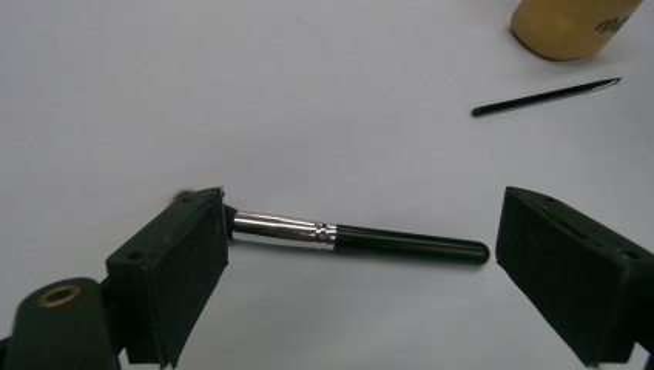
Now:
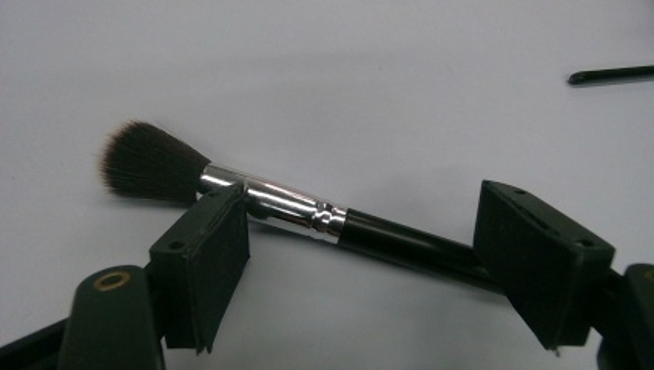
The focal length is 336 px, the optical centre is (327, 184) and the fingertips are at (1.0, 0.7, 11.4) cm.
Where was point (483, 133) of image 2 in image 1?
[426, 158]
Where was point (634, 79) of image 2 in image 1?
[514, 108]
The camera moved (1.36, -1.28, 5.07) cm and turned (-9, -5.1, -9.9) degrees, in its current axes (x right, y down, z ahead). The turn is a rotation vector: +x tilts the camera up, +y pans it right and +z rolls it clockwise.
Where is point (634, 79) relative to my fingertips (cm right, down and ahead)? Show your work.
Match in image 1: (514, 108)
Lens distortion: small
With the camera's turn undone = (514, 108) rotated by (9, 5.1, 9.9) degrees = (581, 84)
Parallax in x = 581 - 634 = -53 px
Pixels from centre = 581 - 327 = 254 px
Depth = (focal length × move right - pixels from centre × move ahead) / parallax = (336 × 1.36 - 254 × 5.07) / (-53) = (456.96 - 1287.78) / (-53) = -830.82 / (-53) = 15.7 cm
Right of the camera ≈ 14.5 cm
Down from the camera ≈ -5.0 cm
Offset = (right, down, depth) - fingertips = (14.5, -5.0, 15.7) - (1.0, 0.7, 11.4) = (13.5, -5.7, 4.3) cm
Would closing now pinch that exact spot? no
